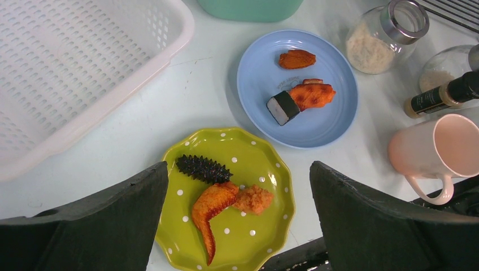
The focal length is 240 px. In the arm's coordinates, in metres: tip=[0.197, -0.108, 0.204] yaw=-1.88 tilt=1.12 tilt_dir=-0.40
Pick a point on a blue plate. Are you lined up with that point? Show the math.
Blue plate: pixel (319, 124)
Where the gripper would land if lowered vertically: (217, 182)
Offset right in the picture ≈ 0.164 m
Offset up in the picture ≈ 0.092 m
Picture right, in the arm's axes = (cos(yaw), sin(yaw)) = (cos(-1.88), sin(-1.88)) = (-0.304, -0.953)
Picture up, in the arm's axes = (-sin(yaw), cos(yaw)) = (0.953, -0.304)
Move = offset right * picture right + offset up * picture up = 0.164 * (-0.304, -0.953) + 0.092 * (0.953, -0.304) = (0.038, -0.184) m
New position = tip + move = (0.197, -0.108) + (0.038, -0.184) = (0.235, -0.292) m
Length of the move = sqrt(0.038^2 + (-0.184)^2) = 0.188 m
Lined up (within 0.02 m)? 0.188 >= 0.02, so no
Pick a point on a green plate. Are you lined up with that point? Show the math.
Green plate: pixel (250, 234)
Where the gripper would land if lowered vertically: (217, 182)
Offset right in the picture ≈ 0.046 m
Offset up in the picture ≈ -0.068 m
Picture right, in the arm's axes = (cos(yaw), sin(yaw)) = (cos(-1.88), sin(-1.88)) = (-0.304, -0.953)
Picture up, in the arm's axes = (-sin(yaw), cos(yaw)) = (0.953, -0.304)
Move = offset right * picture right + offset up * picture up = 0.046 * (-0.304, -0.953) + (-0.068) * (0.953, -0.304) = (-0.079, -0.023) m
New position = tip + move = (0.197, -0.108) + (-0.079, -0.023) = (0.118, -0.131) m
Length of the move = sqrt((-0.079)^2 + (-0.023)^2) = 0.082 m
Lined up (within 0.02 m)? 0.082 >= 0.02, so no
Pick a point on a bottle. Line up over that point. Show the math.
Bottle: pixel (458, 91)
Where the gripper would land if lowered vertically: (217, 182)
Offset right in the picture ≈ 0.339 m
Offset up in the picture ≈ 0.124 m
Picture right, in the arm's axes = (cos(yaw), sin(yaw)) = (cos(-1.88), sin(-1.88)) = (-0.304, -0.953)
Picture up, in the arm's axes = (-sin(yaw), cos(yaw)) = (0.953, -0.304)
Move = offset right * picture right + offset up * picture up = 0.339 * (-0.304, -0.953) + 0.124 * (0.953, -0.304) = (0.015, -0.361) m
New position = tip + move = (0.197, -0.108) + (0.015, -0.361) = (0.212, -0.469) m
Length of the move = sqrt(0.015^2 + (-0.361)^2) = 0.361 m
Lined up before moving (within 0.02 m)? 0.361 >= 0.02, so no
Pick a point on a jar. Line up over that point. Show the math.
Jar: pixel (384, 34)
Where the gripper would land if lowered vertically: (217, 182)
Offset right in the picture ≈ 0.236 m
Offset up in the picture ≈ 0.210 m
Picture right, in the arm's axes = (cos(yaw), sin(yaw)) = (cos(-1.88), sin(-1.88)) = (-0.304, -0.953)
Picture up, in the arm's axes = (-sin(yaw), cos(yaw)) = (0.953, -0.304)
Move = offset right * picture right + offset up * picture up = 0.236 * (-0.304, -0.953) + 0.210 * (0.953, -0.304) = (0.128, -0.289) m
New position = tip + move = (0.197, -0.108) + (0.128, -0.289) = (0.325, -0.397) m
Length of the move = sqrt(0.128^2 + (-0.289)^2) = 0.316 m
Lined up before moving (within 0.02 m)? 0.316 >= 0.02, so no
